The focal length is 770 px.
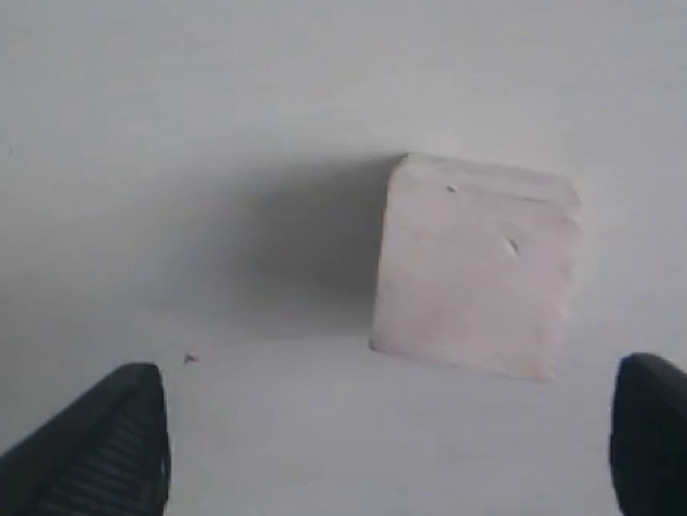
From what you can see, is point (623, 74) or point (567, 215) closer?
point (567, 215)

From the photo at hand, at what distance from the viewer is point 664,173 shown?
184mm

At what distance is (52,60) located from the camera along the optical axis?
21.1cm

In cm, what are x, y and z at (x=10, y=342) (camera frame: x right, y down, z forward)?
(-9.8, 2.4, 23.6)

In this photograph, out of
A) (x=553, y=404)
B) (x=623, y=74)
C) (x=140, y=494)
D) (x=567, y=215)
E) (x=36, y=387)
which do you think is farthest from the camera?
(x=36, y=387)

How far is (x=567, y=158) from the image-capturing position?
0.617ft

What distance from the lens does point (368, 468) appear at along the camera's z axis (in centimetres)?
22.1

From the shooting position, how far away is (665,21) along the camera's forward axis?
17.6cm

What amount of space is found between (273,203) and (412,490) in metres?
0.09

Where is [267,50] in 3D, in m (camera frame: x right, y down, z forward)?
(-0.020, -0.054, 0.198)

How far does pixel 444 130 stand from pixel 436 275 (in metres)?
0.05

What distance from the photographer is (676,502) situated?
0.322ft

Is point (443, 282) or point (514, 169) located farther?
point (514, 169)

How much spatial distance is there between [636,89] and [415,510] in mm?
129

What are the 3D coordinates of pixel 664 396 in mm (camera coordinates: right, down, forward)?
(42, 18, 100)

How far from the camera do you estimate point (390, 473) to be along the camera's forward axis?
22.0cm

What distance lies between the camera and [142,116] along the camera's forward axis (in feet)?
0.69

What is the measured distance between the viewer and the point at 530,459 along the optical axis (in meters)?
0.21

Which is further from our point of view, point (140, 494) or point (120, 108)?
point (120, 108)

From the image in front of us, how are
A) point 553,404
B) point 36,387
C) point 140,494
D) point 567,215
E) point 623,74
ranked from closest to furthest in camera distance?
1. point 140,494
2. point 567,215
3. point 623,74
4. point 553,404
5. point 36,387

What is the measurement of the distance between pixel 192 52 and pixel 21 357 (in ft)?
0.35
